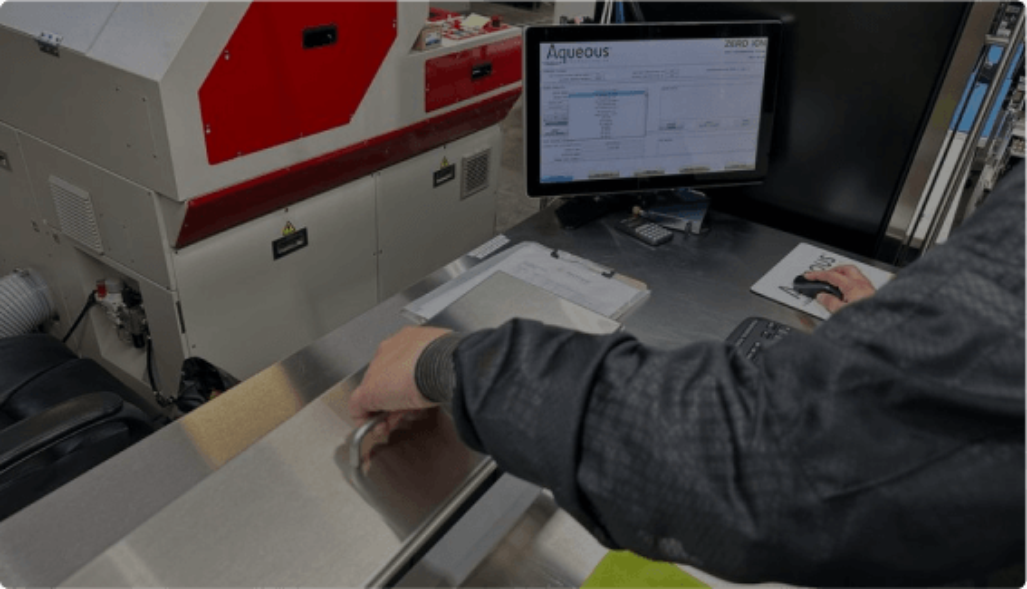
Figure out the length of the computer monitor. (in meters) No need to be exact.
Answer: At full length, the computer monitor measures close to 0.5 m.
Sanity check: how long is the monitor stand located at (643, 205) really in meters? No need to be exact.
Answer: The overall length of the monitor stand located at (643, 205) works out to 0.3 m.
